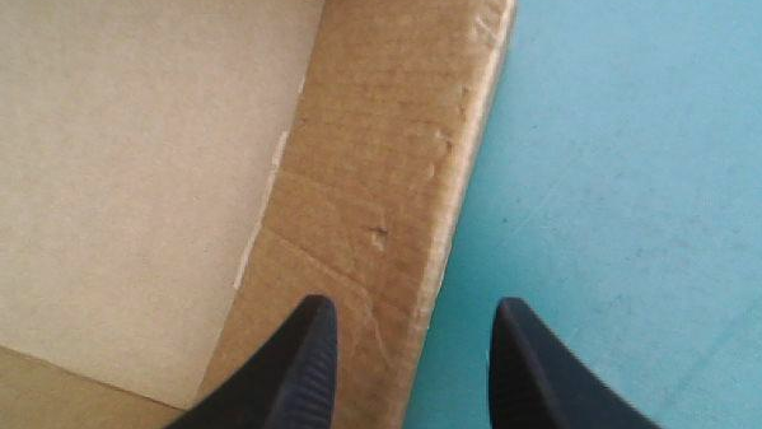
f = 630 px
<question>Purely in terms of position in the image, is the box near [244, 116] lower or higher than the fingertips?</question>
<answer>higher</answer>
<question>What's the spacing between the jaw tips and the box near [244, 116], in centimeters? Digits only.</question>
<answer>16.4</answer>
